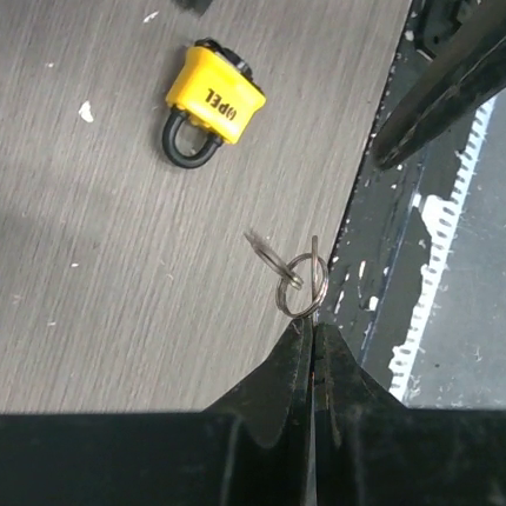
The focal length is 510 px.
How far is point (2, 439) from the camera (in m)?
0.033
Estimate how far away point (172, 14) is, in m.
0.289
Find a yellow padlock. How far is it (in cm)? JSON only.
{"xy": [217, 98], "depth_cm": 28.5}
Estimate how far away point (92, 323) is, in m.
0.293
